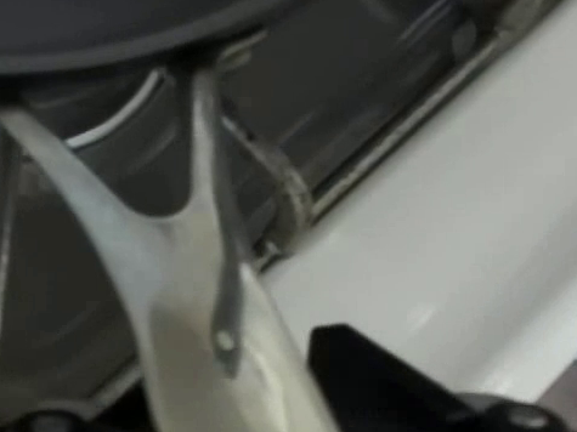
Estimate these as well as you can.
Less than 20 centimetres between the lens and pixel column 456, row 188?
A) No
B) Yes
A
How far are pixel column 504, row 77 and pixel column 434, row 11 from each other?
A) 5.0 centimetres
B) 3.1 centimetres
B
depth of pixel column 504, row 77
A) 29.1 centimetres
B) 56.5 centimetres
A
which is deeper pixel column 73, row 426 or pixel column 434, row 11
A) pixel column 73, row 426
B) pixel column 434, row 11
B
Please report the distance between the lens and pixel column 465, row 10.
A) 29.8 centimetres
B) 47.6 centimetres
A
In this picture, how far from the camera is pixel column 409, row 294?
A) 12.1 centimetres
B) 25.7 centimetres
B
I'm wondering how far pixel column 409, row 294 is from pixel column 73, row 426.
A) 9.6 centimetres
B) 15.8 centimetres
B
